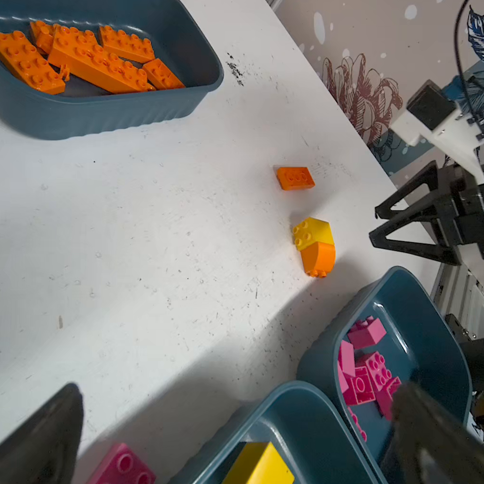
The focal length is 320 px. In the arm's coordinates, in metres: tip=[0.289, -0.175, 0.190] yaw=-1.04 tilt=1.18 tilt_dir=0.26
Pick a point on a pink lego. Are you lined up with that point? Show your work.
Pink lego: pixel (120, 483)
Spot straight below the gripper: (90, 437)
Error right in the picture ≈ 0.020 m
Error up in the picture ≈ -0.022 m
Picture right, in the arm's axes = (cos(yaw), sin(yaw)) = (cos(-1.04), sin(-1.04)) = (0.506, -0.862)
Picture up, in the arm's axes = (-sin(yaw), cos(yaw)) = (0.862, 0.506)
Move = error right · picture right + error up · picture up = 0.020 · (0.506, -0.862) + (-0.022) · (0.862, 0.506) = (-0.009, -0.028) m
Goal = tip + move = (0.289, -0.175) + (-0.009, -0.028) = (0.280, -0.203) m
Length of the move = √((-0.009)² + (-0.028)²) = 0.029 m
Lined up (within 0.02 m)? 0.029 ≥ 0.02, so no
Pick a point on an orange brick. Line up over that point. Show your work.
Orange brick: pixel (136, 49)
Spot straight below the gripper: (90, 437)
Error right in the picture ≈ -0.046 m, after correcting for the viewing angle (in raw pixels, the point is right of the landing spot)
Error up in the picture ≈ 0.367 m
Picture right, in the arm's axes = (cos(yaw), sin(yaw)) = (cos(-1.04), sin(-1.04)) = (0.506, -0.862)
Picture up, in the arm's axes = (-sin(yaw), cos(yaw)) = (0.862, 0.506)
Move = error right · picture right + error up · picture up = -0.046 · (0.506, -0.862) + 0.367 · (0.862, 0.506) = (0.293, 0.225) m
Goal = tip + move = (0.289, -0.175) + (0.293, 0.225) = (0.582, 0.050) m
Length of the move = √(0.293² + 0.225²) = 0.369 m
Lined up before the move (within 0.02 m)? 0.369 ≥ 0.02, so no
